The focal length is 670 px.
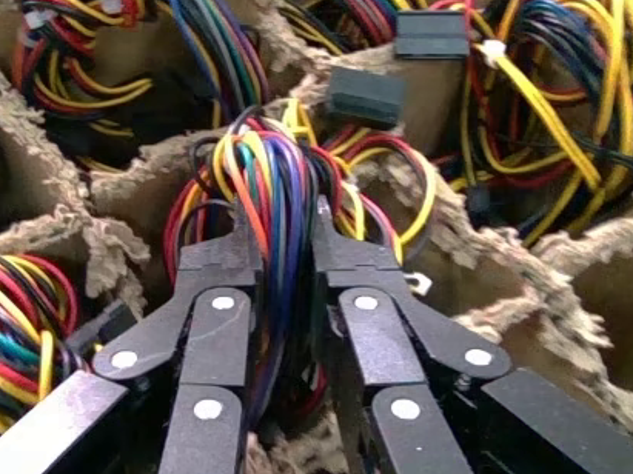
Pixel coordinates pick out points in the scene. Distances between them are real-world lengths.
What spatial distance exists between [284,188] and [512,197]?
14.0 centimetres

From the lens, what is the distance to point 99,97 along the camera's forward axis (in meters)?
0.229

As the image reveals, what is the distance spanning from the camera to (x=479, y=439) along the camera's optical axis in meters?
0.099

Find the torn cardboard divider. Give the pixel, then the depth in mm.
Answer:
(488, 250), 194 mm

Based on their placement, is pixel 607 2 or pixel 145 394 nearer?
pixel 145 394

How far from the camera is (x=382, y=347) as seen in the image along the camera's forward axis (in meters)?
0.103

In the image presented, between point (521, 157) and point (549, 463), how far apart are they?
17.6 centimetres

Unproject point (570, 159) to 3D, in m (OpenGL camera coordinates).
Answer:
(0.079, 0.025, -0.222)

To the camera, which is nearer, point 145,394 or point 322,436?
point 145,394

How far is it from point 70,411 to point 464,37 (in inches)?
7.05

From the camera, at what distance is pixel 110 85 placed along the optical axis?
237mm

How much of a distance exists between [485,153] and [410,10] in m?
0.061

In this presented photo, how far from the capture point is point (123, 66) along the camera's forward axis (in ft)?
0.775

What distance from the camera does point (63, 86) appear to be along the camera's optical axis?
22.0 centimetres

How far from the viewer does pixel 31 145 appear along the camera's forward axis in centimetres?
18.2

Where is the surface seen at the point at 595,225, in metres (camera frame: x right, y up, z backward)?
(0.092, 0.004, -0.238)

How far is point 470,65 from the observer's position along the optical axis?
23.5 cm

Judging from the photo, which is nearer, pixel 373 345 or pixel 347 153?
pixel 373 345
